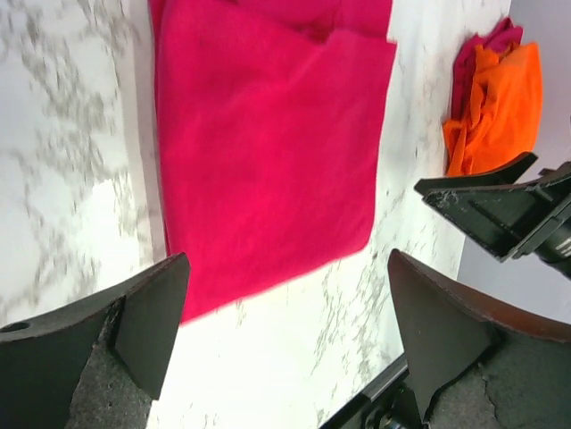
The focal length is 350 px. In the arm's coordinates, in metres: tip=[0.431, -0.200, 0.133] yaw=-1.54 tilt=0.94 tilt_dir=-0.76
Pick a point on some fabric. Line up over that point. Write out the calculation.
Fabric: pixel (270, 88)
Where the gripper would land: (167, 212)
Error right in the image ~ 0.090 m
Error up in the image ~ 0.080 m
Image right, in the arm's axes = (cos(yaw), sin(yaw)) = (cos(-1.54), sin(-1.54)) = (0.031, -1.000)
Image up, in the arm's axes = (-sin(yaw), cos(yaw)) = (1.000, 0.031)
Move = error right * image right + error up * image up = 0.090 * (0.031, -1.000) + 0.080 * (1.000, 0.031) = (0.083, -0.088) m
Goal = tip + move = (0.431, -0.200) + (0.083, -0.088) = (0.514, -0.288) m
Distance to move = sqrt(0.083**2 + (-0.088)**2) = 0.121 m
Lined up before the move (within 0.02 m)? 0.121 >= 0.02, so no
